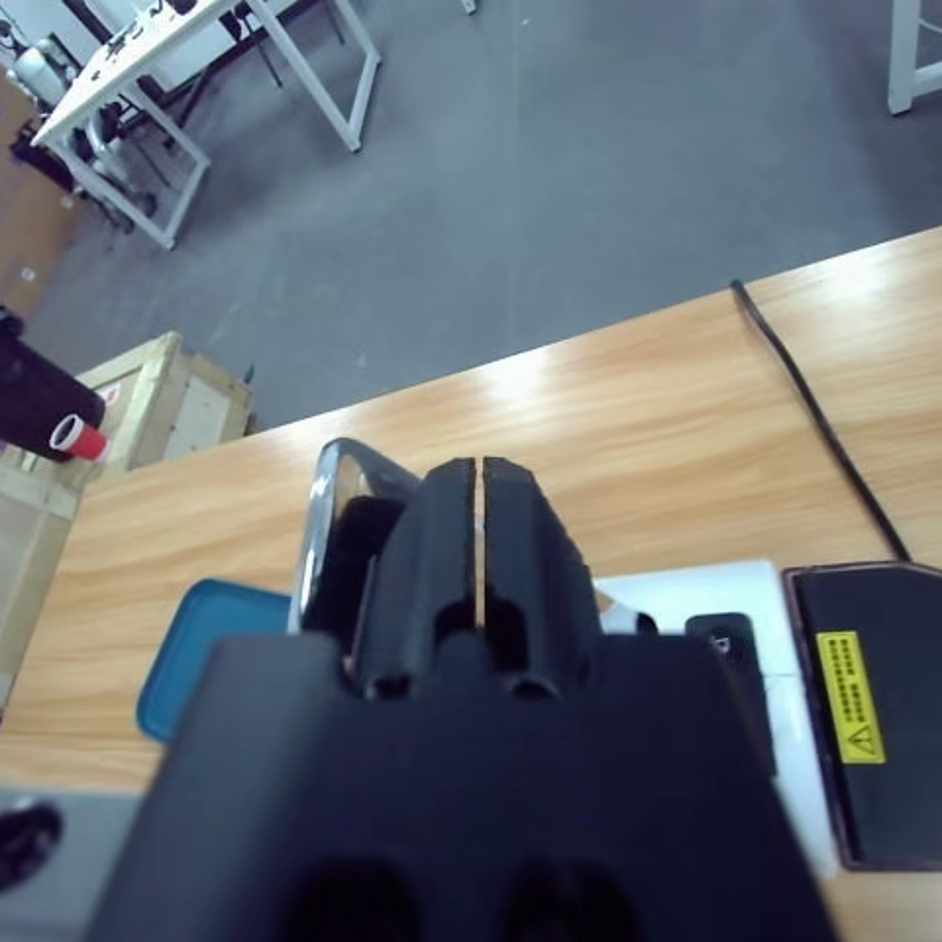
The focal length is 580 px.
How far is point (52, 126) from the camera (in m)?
2.703
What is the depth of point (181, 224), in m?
3.420
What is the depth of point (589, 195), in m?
1.830
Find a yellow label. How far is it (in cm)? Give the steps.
Pixel: (848, 691)
Endpoints: (837, 632), (864, 761)
Span in the image = √((864 - 837)² + (761 - 632)²) = 132 px
True span ≈ 4.5 cm
Distance = focal length × true span / span in the image = 580 × 4.5 / 132 = 19.8 cm
